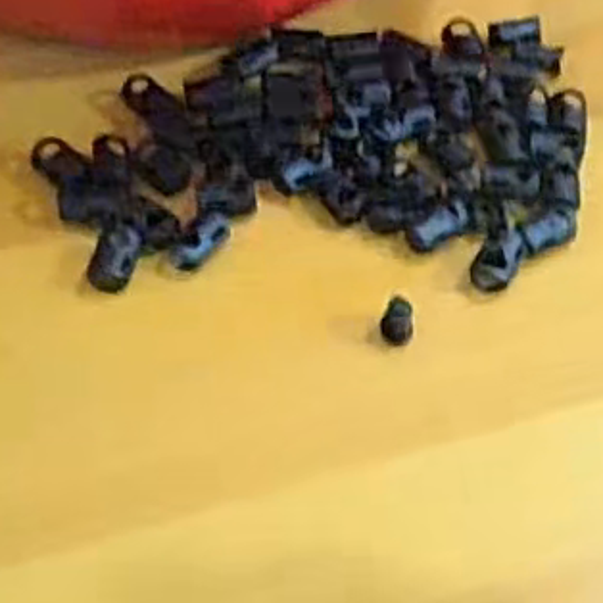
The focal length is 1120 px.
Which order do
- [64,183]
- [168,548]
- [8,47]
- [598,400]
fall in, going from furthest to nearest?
[8,47] > [64,183] > [598,400] > [168,548]

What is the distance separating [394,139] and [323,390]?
0.330 feet

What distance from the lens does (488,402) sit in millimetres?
334

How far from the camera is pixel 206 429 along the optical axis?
325mm

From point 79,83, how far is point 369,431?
17.3 cm

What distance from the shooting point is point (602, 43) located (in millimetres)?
414

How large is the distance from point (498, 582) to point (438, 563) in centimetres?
1.7

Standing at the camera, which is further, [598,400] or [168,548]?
[598,400]

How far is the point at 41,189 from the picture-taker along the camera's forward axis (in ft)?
1.238

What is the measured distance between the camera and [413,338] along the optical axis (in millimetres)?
346

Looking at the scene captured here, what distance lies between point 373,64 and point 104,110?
96mm

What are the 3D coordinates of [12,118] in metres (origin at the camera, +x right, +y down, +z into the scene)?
(-0.099, -0.063, 0.398)

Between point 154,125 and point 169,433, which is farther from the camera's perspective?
point 154,125

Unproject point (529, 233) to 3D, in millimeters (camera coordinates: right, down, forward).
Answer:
(74, -22, 360)

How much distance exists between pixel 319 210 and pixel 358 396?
0.071m

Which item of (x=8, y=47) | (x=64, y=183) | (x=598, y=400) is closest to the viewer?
(x=598, y=400)

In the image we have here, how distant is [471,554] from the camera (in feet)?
0.989

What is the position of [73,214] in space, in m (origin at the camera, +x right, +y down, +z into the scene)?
(-0.073, -0.028, 0.371)

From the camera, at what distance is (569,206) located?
0.368 m

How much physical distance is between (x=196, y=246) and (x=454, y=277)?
0.082 meters

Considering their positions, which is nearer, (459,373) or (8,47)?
(459,373)

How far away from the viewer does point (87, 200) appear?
37.2cm

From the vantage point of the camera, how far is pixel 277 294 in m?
0.354
